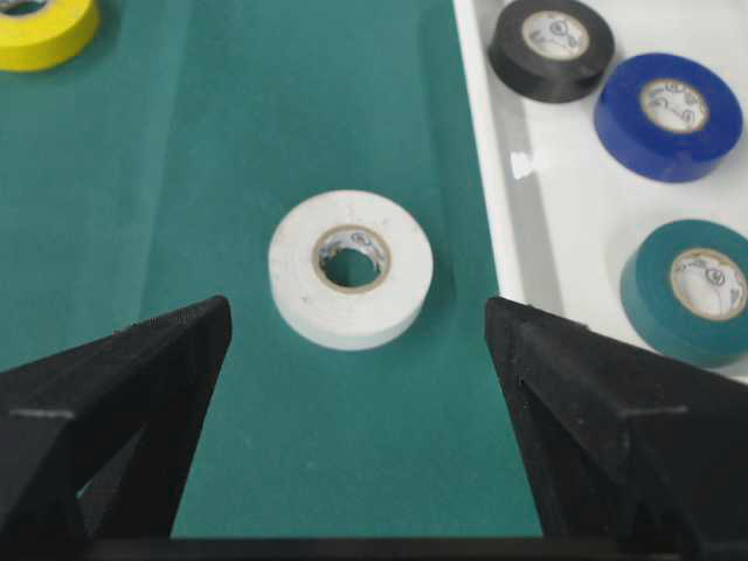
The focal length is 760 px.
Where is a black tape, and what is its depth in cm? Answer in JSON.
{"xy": [544, 78], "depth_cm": 39.9}
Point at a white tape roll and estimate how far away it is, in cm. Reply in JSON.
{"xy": [336, 316], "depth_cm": 33.1}
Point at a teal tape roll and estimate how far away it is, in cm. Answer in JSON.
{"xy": [684, 286], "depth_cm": 35.3}
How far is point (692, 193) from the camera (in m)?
0.394
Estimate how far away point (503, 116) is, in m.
0.406
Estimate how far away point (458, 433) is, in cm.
32.7
